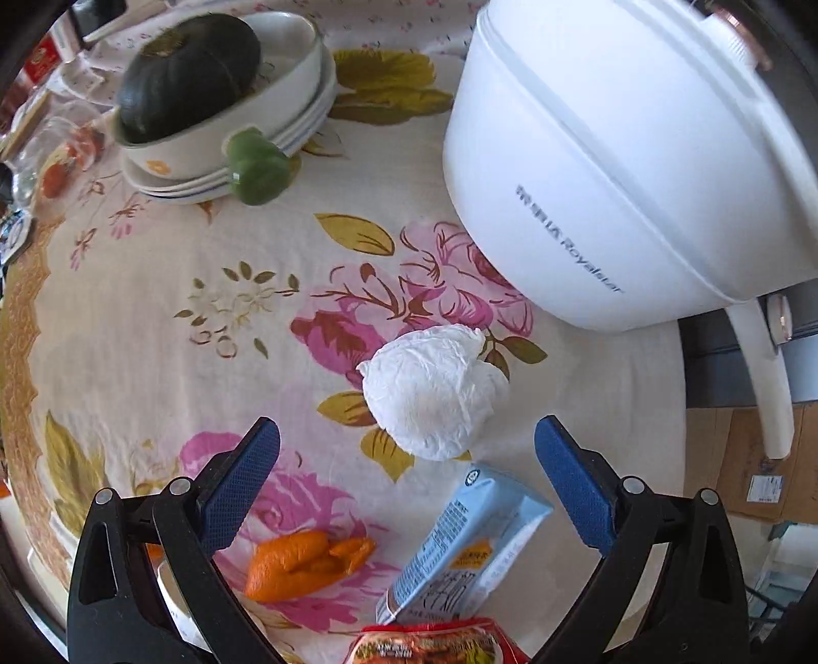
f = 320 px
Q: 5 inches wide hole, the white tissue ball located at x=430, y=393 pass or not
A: Yep
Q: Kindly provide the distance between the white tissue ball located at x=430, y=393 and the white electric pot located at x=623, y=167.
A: About 4.6 inches.
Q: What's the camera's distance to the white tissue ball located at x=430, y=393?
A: Close to 5.3 inches.
